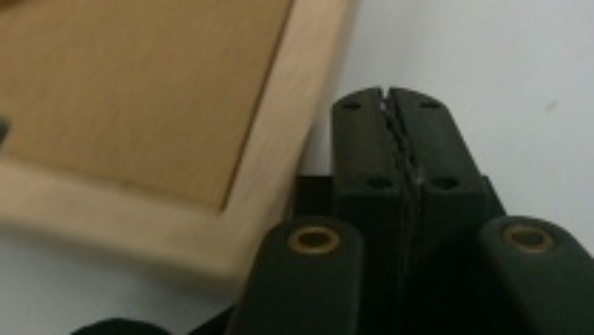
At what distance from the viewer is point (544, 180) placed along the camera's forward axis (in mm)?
125

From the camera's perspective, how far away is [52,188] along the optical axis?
0.104 metres

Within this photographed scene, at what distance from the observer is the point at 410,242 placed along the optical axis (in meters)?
0.080

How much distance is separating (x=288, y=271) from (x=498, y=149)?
75mm

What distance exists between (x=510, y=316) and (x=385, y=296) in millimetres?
20

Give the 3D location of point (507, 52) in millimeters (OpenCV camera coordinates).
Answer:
(48, -26, 136)

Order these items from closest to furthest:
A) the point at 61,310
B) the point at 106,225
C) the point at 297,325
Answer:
the point at 297,325, the point at 106,225, the point at 61,310

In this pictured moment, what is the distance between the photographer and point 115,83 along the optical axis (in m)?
0.107

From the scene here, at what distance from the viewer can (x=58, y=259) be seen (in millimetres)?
123

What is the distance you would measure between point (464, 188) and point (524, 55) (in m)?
0.070

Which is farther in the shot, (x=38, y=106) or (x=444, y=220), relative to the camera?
(x=38, y=106)

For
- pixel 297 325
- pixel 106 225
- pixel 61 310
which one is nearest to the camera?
pixel 297 325

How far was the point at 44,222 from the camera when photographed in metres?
0.110

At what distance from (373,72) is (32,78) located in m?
0.069

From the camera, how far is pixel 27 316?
119mm

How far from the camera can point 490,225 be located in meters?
0.076

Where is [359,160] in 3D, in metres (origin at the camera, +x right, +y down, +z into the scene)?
(0.009, -0.001, 0.087)

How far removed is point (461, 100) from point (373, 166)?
0.179ft

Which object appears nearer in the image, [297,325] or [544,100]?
[297,325]

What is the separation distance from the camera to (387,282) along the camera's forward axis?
8.2 centimetres

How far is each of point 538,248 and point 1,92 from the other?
9.4 cm

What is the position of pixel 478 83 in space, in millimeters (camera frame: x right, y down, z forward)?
(40, -19, 133)

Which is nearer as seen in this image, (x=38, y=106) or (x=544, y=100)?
(x=38, y=106)
